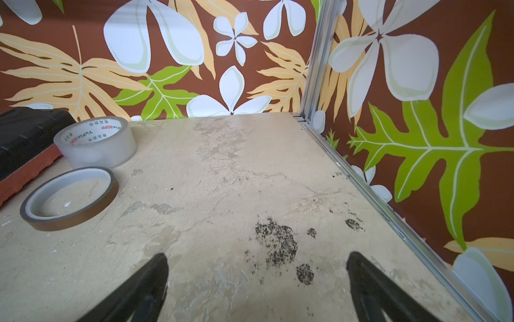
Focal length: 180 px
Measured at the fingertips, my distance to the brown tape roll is 251 mm.
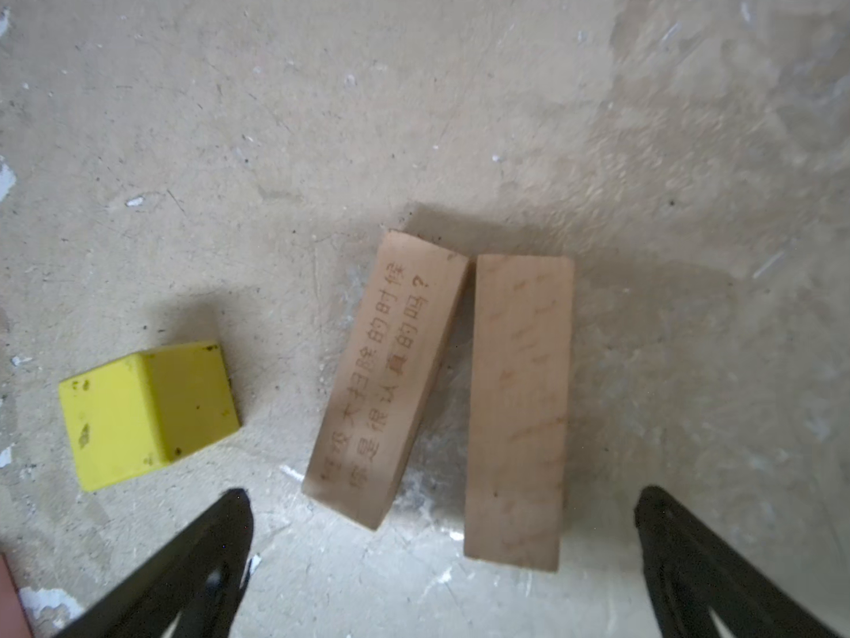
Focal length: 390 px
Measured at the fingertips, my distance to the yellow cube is 79 mm.
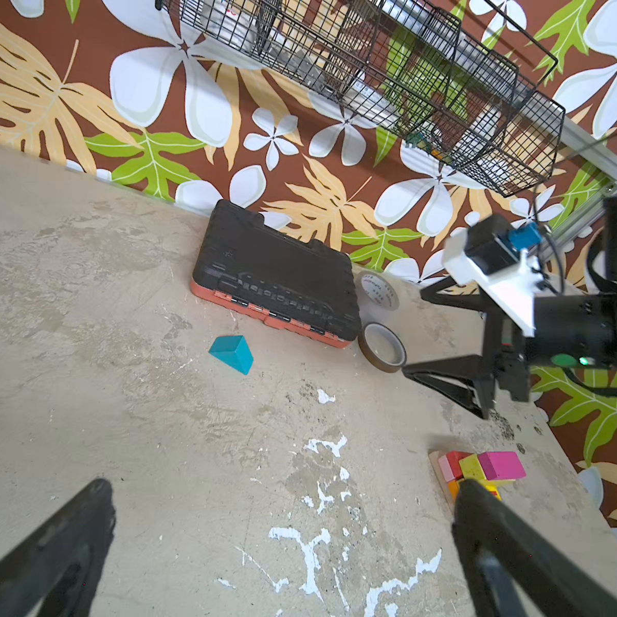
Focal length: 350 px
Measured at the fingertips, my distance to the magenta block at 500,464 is 448 mm.
